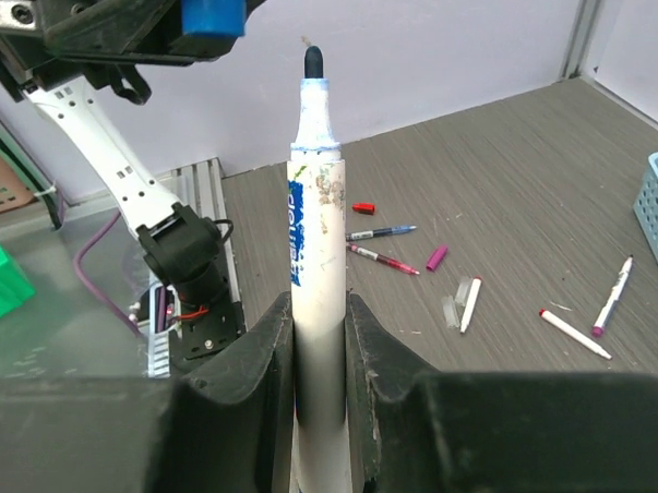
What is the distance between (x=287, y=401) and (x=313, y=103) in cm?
6.8

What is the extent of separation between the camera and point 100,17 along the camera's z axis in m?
0.116

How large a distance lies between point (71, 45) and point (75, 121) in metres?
0.374

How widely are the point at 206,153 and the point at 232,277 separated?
300mm

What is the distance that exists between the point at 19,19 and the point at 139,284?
0.540m

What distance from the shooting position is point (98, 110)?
0.460 m

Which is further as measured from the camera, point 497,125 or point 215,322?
point 497,125

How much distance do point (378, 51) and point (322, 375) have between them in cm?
72.8

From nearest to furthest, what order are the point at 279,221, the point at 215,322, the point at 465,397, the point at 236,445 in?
the point at 465,397 → the point at 236,445 → the point at 215,322 → the point at 279,221

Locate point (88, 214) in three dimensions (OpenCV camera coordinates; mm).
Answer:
(-426, -57, 750)

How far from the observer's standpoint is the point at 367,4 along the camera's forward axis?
67.7 cm

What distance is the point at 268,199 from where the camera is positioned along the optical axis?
713 millimetres

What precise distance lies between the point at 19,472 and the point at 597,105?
916 mm

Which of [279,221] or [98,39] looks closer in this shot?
[98,39]

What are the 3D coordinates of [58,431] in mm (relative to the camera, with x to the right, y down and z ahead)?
(-20, 14, 32)

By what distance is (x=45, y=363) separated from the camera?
55.5 cm

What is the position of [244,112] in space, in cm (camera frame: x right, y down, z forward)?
(-14.8, -23.6, 75.4)

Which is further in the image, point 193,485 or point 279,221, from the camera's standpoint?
point 279,221

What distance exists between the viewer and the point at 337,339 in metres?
0.116

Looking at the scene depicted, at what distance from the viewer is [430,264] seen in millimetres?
567

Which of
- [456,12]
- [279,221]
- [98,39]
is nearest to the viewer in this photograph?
[98,39]

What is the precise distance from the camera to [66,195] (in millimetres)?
764

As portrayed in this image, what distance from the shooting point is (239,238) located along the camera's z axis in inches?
26.06
